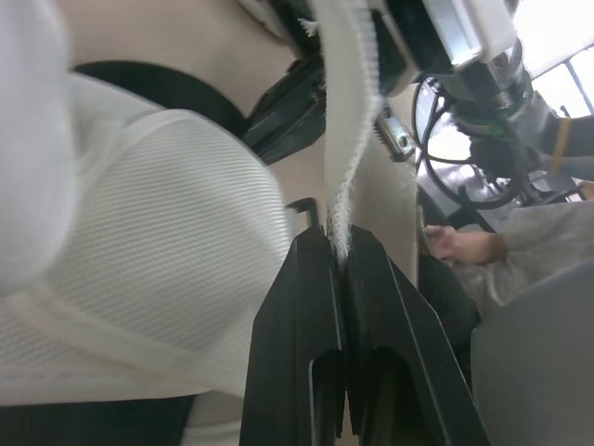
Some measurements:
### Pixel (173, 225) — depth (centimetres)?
10.2

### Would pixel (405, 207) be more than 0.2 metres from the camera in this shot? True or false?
True

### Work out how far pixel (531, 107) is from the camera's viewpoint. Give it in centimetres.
31.6

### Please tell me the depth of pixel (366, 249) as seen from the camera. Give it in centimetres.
7.4

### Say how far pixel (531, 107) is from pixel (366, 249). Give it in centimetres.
32.5

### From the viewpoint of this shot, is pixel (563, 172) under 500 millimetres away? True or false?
True

